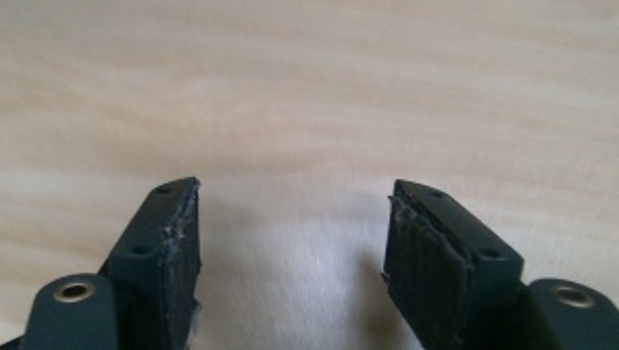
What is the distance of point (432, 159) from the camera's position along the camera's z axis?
0.139 metres

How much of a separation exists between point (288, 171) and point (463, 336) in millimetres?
71

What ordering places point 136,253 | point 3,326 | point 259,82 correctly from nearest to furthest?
point 136,253 < point 3,326 < point 259,82

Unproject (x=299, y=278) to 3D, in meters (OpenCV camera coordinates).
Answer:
(-0.003, 0.026, 0.114)

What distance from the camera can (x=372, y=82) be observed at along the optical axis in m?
0.154

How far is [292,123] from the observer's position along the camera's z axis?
14.0cm

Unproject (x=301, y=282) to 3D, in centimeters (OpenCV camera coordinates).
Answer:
(-0.2, 2.7, 11.3)

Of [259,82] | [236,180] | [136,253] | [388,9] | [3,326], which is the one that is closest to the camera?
[136,253]

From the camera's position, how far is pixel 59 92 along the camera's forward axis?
0.131m

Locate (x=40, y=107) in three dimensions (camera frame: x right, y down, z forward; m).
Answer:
(-0.080, -0.020, 0.128)

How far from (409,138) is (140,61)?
88 millimetres

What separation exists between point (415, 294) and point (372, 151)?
0.197ft

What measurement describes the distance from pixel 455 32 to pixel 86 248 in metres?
0.143

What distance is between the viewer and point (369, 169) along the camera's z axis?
0.134 m

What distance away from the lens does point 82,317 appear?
57 millimetres

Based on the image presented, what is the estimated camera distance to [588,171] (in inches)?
5.62

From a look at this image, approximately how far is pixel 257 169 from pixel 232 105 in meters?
0.024

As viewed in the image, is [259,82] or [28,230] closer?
[28,230]

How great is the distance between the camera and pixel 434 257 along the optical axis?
8.0cm

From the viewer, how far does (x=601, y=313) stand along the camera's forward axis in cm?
6.6

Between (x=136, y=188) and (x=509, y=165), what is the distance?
108mm
